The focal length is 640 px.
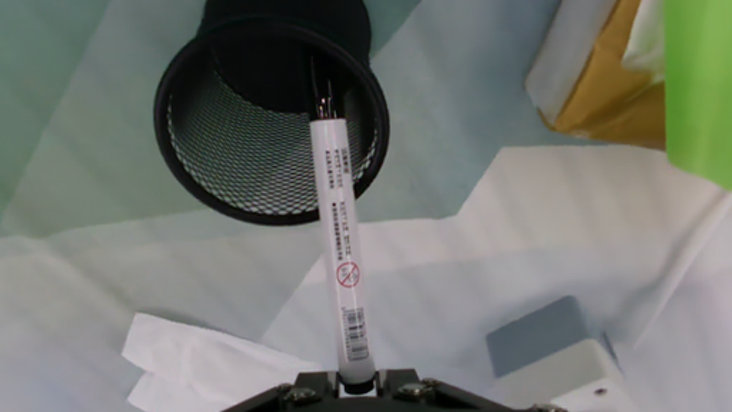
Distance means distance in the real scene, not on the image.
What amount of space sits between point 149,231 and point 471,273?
20.8cm

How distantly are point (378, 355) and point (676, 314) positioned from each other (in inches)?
8.49

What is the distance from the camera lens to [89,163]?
0.366 m

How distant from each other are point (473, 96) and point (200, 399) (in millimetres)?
309

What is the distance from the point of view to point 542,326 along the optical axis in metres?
0.444

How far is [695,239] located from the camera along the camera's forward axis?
41.9 cm

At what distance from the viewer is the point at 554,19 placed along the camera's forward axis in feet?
1.077

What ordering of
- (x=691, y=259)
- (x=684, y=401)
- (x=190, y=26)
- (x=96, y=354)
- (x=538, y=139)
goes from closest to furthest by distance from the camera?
1. (x=190, y=26)
2. (x=538, y=139)
3. (x=691, y=259)
4. (x=96, y=354)
5. (x=684, y=401)

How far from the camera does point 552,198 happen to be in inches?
15.56

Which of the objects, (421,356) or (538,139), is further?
(421,356)

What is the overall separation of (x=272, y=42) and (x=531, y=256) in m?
0.218

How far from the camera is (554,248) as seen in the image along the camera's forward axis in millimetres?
420

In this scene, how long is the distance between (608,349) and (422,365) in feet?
0.433

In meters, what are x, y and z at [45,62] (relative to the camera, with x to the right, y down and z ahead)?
(-0.163, -0.073, 0.329)

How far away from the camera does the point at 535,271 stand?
0.431 m

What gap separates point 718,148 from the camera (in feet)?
0.902

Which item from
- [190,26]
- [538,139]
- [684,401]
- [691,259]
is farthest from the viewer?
[684,401]

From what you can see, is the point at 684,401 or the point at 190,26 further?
the point at 684,401

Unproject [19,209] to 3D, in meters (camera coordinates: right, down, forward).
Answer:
(-0.205, 0.002, 0.381)

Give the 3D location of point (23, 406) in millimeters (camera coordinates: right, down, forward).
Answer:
(-263, 154, 493)

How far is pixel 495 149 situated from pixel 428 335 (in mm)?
159

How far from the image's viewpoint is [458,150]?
372 millimetres

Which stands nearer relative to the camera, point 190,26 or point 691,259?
point 190,26
